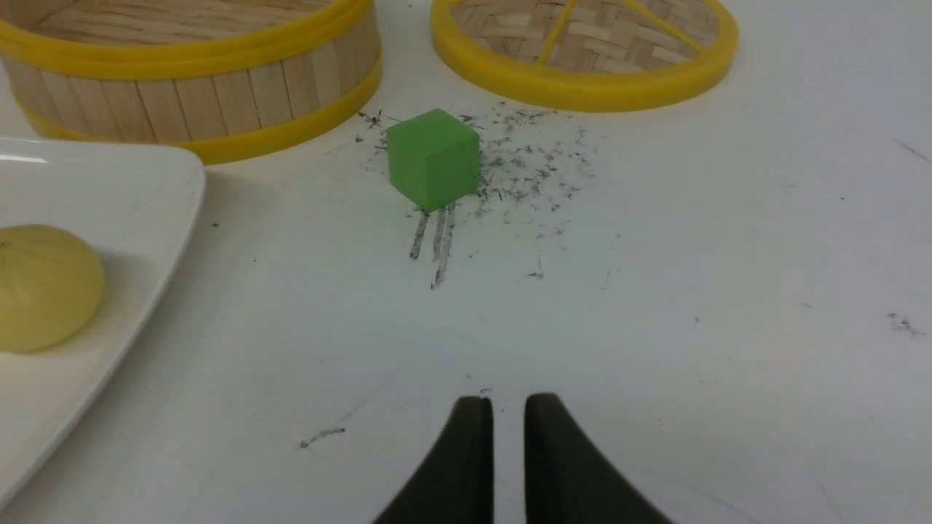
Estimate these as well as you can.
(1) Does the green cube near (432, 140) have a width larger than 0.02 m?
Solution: yes
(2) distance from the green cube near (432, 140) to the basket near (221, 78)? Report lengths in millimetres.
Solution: roughly 111 mm
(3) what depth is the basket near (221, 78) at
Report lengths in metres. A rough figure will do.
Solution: roughly 0.33 m
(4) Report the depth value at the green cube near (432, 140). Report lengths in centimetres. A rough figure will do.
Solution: roughly 32 cm
